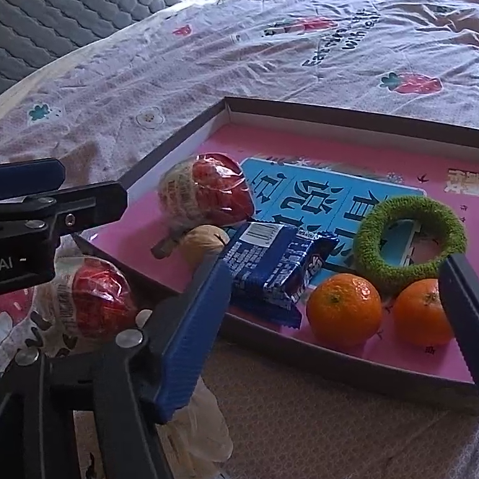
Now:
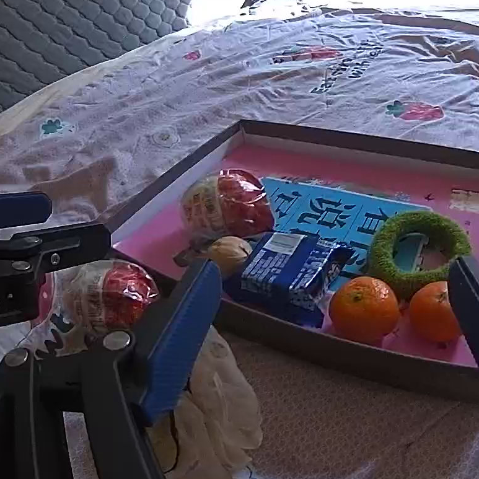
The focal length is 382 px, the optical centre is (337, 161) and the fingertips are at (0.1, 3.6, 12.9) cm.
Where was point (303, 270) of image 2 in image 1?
[280, 265]
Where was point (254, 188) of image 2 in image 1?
[231, 174]
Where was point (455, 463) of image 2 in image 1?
out of view
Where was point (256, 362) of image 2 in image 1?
[231, 364]
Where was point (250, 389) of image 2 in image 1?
[215, 399]
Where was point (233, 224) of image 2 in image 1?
[210, 213]
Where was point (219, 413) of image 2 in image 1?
[187, 423]
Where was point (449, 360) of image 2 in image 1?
[437, 372]
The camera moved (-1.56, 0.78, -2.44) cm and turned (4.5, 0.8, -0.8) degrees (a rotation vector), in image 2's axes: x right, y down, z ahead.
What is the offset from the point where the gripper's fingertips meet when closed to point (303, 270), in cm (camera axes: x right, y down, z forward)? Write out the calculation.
Same point in image 1: (280, 265)
Lens distortion: small
Corrected for the turn = (280, 265) rotated by (-4.5, -0.8, 0.8) degrees = (271, 297)
Disparity in x = 271 − 303 = -32 px
Pixels from centre = 271 − 337 = -66 px
Depth = (focal length × move right − pixels from centre × move ahead) ÷ disparity = (382 × (-1.56) − (-66) × (-2.44)) ÷ (-32) = (-595.92 − 161.04) ÷ (-32) = -756.96 ÷ (-32) = 23.7 cm
Right of the camera ≈ -2.1 cm
Down from the camera ≈ 7.0 cm
From the fingertips = (right, down, depth) − fingertips = (-2.1, 7.0, 23.7) − (0.1, 3.6, 12.9) = (-2.2, 3.4, 10.8) cm
Between the fingers? no
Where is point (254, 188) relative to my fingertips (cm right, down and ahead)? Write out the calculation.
Same point in image 1: (231, 174)
Lens distortion: small
Corrected for the turn = (231, 174) rotated by (-4.5, -0.8, 0.8) degrees = (224, 203)
Disparity in x = 224 − 254 = -30 px
Pixels from centre = 224 − 337 = -113 px
Depth = (focal length × move right − pixels from centre × move ahead) ÷ disparity = (382 × (-1.56) − (-113) × (-2.44)) ÷ (-30) = (-595.92 − 275.72) ÷ (-30) = -871.64 ÷ (-30) = 29.1 cm
Right of the camera = (x − centre x) × depth ÷ focal length = (254 − 337) × 29.1 ÷ 382 = -6.3 cm
Down from the camera = (y − centre y) × depth ÷ focal length = (188 − 161) × 29.1 ÷ 382 = 2.1 cm
From the fingertips = (right, down, depth) − fingertips = (-6.3, 2.1, 29.1) − (0.1, 3.6, 12.9) = (-6.4, -1.5, 16.2) cm
Between the fingers? no
